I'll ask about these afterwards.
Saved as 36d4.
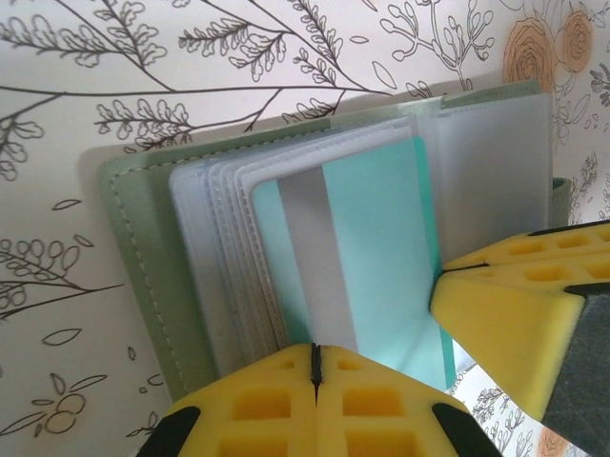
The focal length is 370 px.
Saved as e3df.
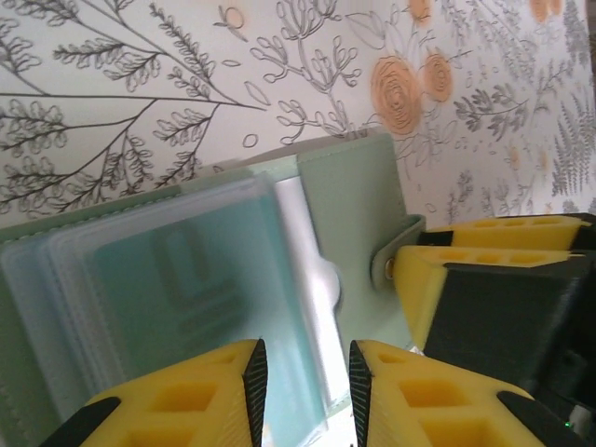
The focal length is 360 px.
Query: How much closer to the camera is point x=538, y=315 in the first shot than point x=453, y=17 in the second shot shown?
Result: 0.124 meters
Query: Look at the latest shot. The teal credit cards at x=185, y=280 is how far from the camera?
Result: 0.108 meters
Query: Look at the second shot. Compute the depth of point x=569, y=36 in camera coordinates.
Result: 0.337 meters
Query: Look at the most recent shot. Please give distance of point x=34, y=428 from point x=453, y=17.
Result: 0.262 meters
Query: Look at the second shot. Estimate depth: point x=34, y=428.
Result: 0.088 meters
